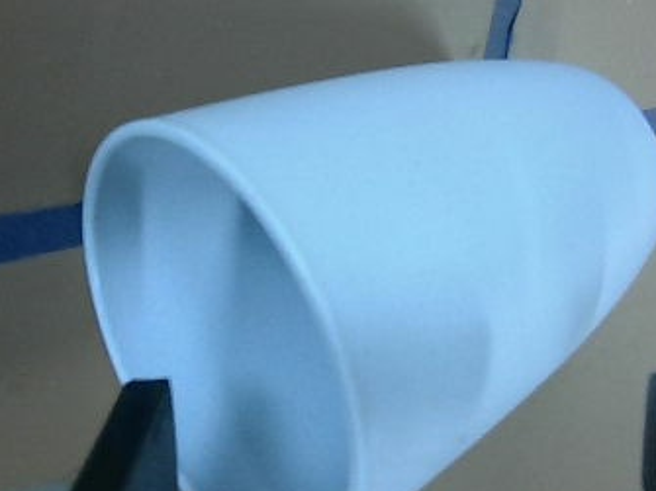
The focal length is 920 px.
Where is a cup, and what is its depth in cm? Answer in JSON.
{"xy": [353, 265], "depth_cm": 13.1}
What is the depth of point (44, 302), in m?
0.183
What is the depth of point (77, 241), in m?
0.181
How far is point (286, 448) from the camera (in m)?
0.175
